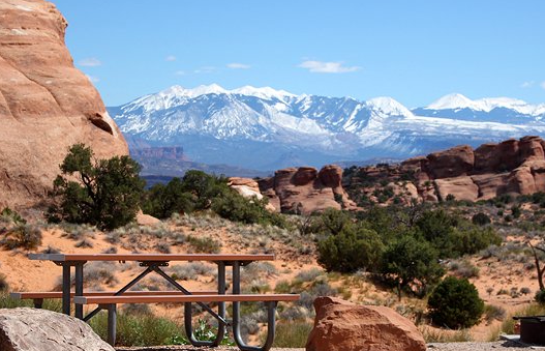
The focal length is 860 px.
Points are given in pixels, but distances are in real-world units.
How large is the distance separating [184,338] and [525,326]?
399 centimetres

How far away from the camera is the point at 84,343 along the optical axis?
279 inches

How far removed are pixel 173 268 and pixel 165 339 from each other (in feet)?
44.9

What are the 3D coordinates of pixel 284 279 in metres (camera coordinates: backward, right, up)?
(-23.44, 0.34, -2.83)

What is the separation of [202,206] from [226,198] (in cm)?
129

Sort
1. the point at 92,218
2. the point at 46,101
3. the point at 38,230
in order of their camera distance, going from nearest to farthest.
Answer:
the point at 38,230 < the point at 92,218 < the point at 46,101

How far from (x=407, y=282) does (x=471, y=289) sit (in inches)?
173

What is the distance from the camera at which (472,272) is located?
2521 centimetres

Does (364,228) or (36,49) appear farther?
(36,49)

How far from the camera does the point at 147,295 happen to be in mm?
8821

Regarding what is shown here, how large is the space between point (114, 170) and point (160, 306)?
40.2 feet

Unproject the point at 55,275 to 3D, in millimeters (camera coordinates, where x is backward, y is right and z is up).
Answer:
(-22183, -5599, -2588)

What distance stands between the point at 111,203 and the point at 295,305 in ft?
41.3

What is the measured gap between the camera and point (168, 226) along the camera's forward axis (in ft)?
98.2

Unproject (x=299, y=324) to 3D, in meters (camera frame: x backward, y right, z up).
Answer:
(-11.59, 0.36, -2.02)

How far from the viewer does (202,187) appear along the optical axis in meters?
39.4

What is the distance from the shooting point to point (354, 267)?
24503 mm

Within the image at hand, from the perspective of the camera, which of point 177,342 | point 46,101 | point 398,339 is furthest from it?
point 46,101

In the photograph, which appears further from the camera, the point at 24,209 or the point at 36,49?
the point at 36,49

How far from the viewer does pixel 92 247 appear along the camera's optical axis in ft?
81.6

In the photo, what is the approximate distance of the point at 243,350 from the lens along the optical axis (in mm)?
8802

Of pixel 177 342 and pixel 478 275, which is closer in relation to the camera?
pixel 177 342

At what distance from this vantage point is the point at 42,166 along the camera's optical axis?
32.0 meters
